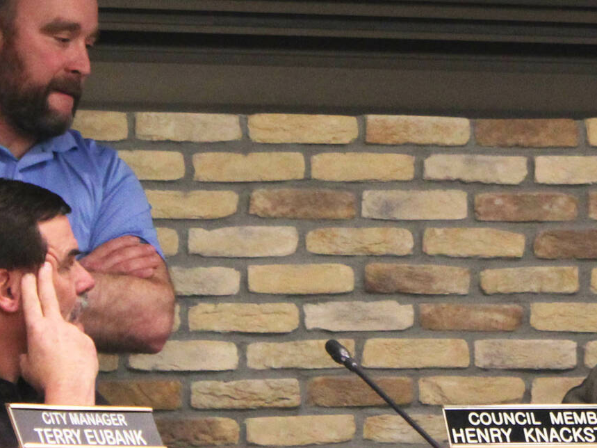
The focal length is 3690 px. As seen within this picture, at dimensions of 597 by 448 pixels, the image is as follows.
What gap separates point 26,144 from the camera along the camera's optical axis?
7108 mm

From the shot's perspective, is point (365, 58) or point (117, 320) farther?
point (365, 58)

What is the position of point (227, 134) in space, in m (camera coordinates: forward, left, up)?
(7.74, 0.15, 0.19)

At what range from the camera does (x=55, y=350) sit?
16.7 feet

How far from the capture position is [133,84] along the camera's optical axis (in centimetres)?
768

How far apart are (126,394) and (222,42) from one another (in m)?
0.79

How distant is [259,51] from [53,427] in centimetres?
394

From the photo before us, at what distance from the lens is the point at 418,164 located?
7.90 metres

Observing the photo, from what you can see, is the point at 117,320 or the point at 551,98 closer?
the point at 117,320

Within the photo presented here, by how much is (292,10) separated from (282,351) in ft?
2.35

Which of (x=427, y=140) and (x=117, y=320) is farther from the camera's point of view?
(x=427, y=140)

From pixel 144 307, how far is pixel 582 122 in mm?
1686

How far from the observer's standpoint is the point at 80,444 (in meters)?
3.95

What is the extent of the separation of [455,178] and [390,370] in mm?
451

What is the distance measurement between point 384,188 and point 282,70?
0.34 meters

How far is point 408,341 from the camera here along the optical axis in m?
7.82

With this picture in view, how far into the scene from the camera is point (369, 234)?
783 cm

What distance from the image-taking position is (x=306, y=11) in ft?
25.1

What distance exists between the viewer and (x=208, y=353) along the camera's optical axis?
7.66 m

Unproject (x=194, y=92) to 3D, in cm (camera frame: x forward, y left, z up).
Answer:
(772, 22, 28)

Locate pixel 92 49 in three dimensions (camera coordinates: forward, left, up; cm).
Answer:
(765, 43, 36)
